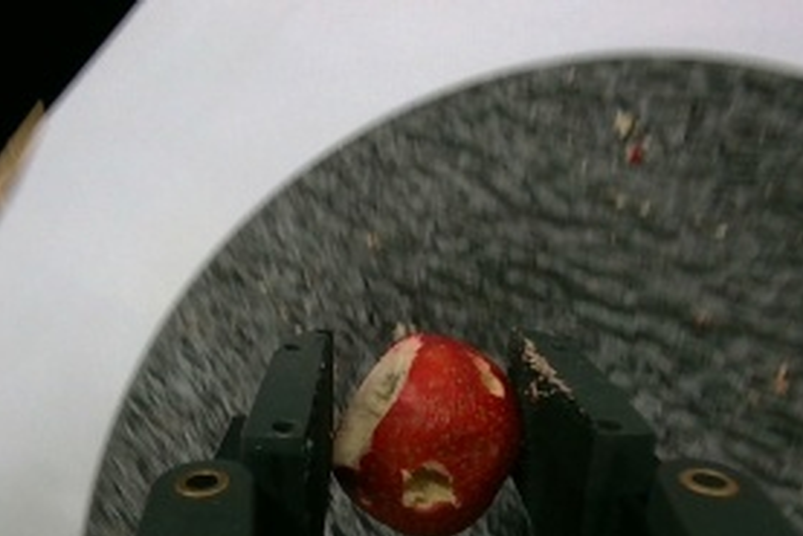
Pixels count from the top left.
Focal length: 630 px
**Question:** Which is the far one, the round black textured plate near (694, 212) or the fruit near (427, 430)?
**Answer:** round black textured plate

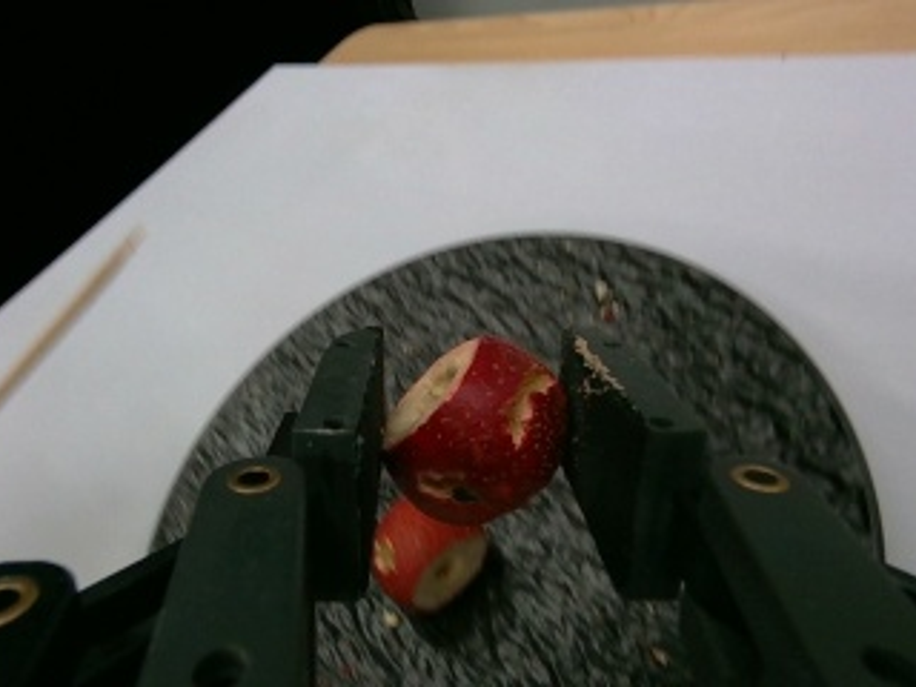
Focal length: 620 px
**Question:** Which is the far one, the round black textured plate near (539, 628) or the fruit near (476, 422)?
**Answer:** round black textured plate

